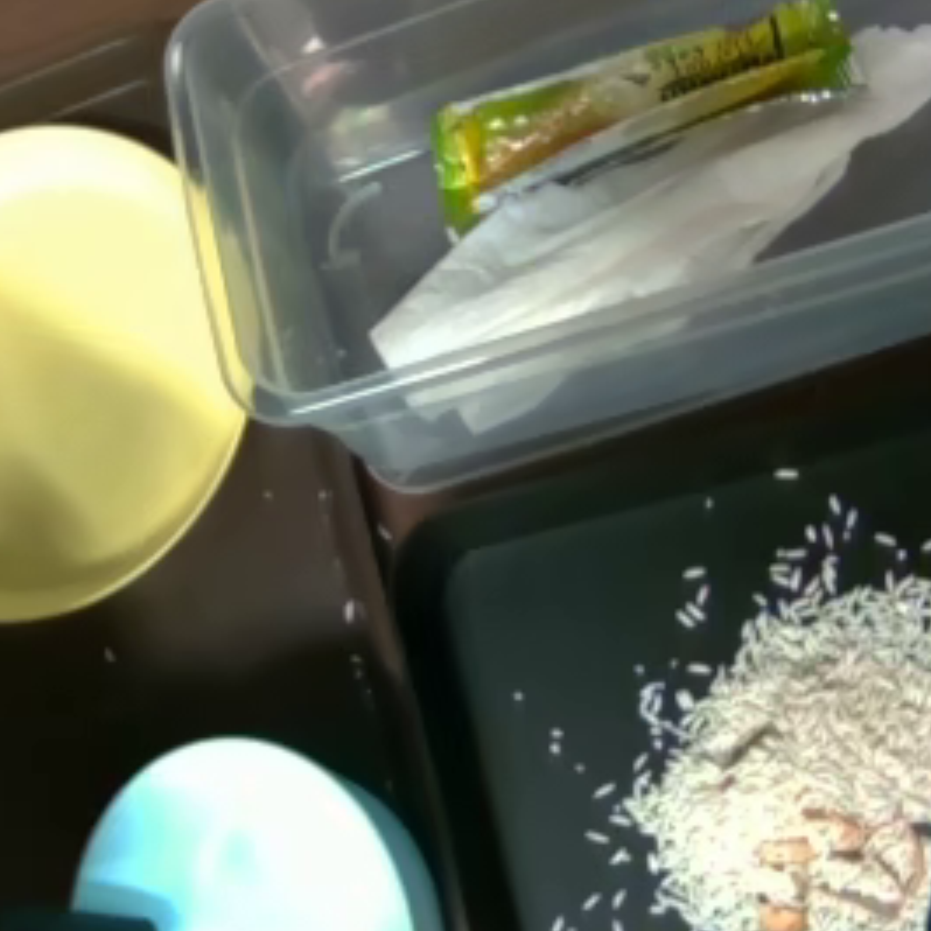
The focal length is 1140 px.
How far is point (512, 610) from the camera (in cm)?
37.4
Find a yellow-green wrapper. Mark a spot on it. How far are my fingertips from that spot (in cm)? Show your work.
Where the fingertips would meet: pixel (355, 920), depth ≈ 9.5 cm
Yellow-green wrapper: pixel (782, 54), depth ≈ 35.2 cm
Forward = object depth - fingertip depth = 35.2 - 9.5 = 25.7 cm
Right of the fingertips ≈ 13.2 cm
Down from the fingertips ≈ -17.4 cm
Total distance = √(forward² + right² + down²) = √(25.7² + 13.2² + (-17.4)²) = 33.7 cm
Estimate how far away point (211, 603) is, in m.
0.399
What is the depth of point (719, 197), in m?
0.353
